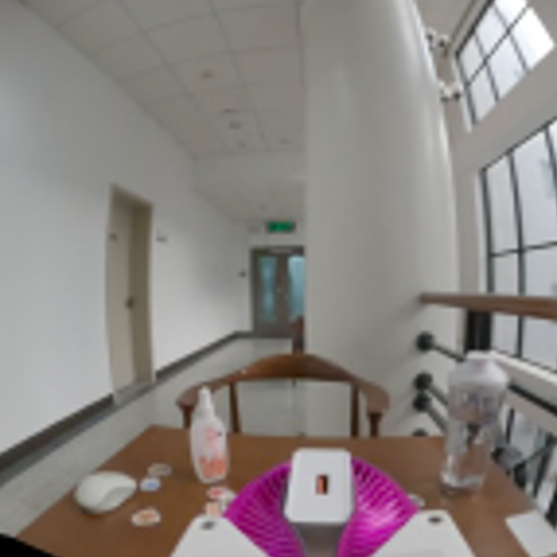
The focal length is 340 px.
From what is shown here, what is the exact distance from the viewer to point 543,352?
3937 millimetres

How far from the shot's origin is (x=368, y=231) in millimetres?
1529

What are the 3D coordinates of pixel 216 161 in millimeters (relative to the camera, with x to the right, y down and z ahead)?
(-1031, -1915, 5265)

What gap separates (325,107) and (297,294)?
598.2 cm

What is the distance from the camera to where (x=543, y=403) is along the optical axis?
1.658 feet

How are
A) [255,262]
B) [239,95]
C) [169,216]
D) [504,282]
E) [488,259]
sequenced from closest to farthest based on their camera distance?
[239,95] → [169,216] → [504,282] → [488,259] → [255,262]

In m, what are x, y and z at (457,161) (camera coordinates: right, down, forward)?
(3.456, -2.462, 5.845)

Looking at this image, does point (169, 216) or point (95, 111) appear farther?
point (169, 216)

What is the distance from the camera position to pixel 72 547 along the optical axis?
24.6 centimetres

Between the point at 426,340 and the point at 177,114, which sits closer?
the point at 426,340

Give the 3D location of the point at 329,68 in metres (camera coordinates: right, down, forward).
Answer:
(0.252, -1.233, 1.678)

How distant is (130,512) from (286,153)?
17.520ft

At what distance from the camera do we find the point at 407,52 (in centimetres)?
158.9

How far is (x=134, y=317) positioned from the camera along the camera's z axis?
147.31 inches

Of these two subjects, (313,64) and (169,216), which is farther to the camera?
(169,216)

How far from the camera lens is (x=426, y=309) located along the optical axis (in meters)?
1.44

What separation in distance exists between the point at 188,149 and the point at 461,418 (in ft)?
17.18

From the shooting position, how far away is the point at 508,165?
15.325 feet

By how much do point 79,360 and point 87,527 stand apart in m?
2.66

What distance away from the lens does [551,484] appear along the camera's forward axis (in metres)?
1.92

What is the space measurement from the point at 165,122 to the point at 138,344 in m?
2.77

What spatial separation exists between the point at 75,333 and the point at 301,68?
125.28 inches

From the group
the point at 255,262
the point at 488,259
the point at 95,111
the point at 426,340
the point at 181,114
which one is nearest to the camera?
the point at 426,340
